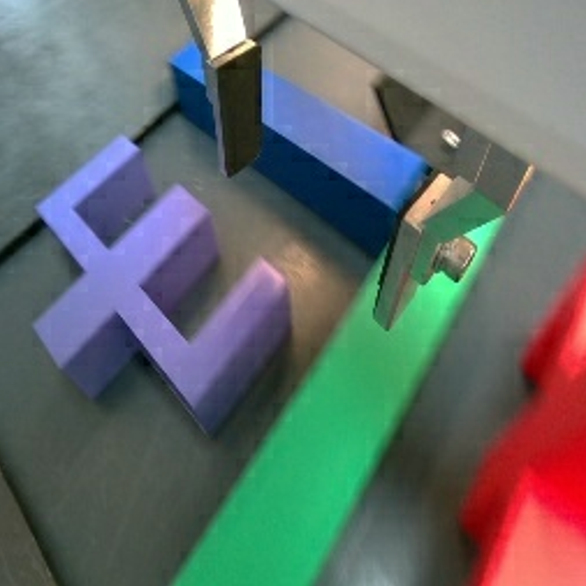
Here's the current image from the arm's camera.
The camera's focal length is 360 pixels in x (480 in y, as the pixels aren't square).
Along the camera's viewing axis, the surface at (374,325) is 16.7 cm out.
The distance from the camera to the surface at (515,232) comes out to 23.3 cm.
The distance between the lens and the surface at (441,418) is 18.4 cm.
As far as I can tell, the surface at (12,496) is 16.9 cm from the camera.
